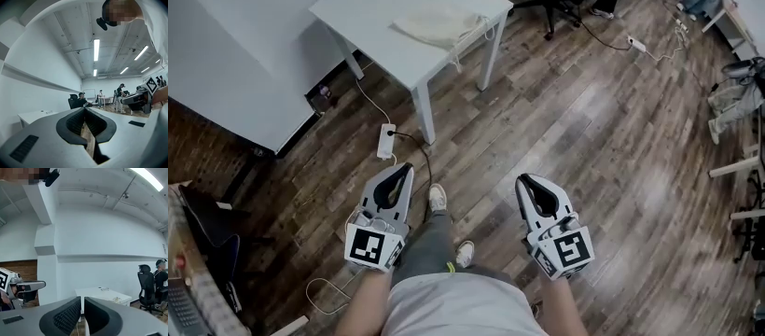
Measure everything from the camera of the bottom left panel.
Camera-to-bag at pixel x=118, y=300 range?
I'd say 1.8 feet.
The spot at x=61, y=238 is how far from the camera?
About 4.9 feet from the camera.
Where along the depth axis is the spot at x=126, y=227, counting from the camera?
I'd say 6.4 feet.
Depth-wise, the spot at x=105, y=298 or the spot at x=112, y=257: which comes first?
The spot at x=105, y=298 is closer to the camera.
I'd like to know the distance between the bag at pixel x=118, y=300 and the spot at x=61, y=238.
About 5.1 feet apart.
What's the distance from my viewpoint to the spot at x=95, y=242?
It's 5.3 feet away.
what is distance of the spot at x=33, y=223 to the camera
Depth: 4.9 feet.
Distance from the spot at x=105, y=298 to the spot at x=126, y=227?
Around 7.1 feet, point to point.
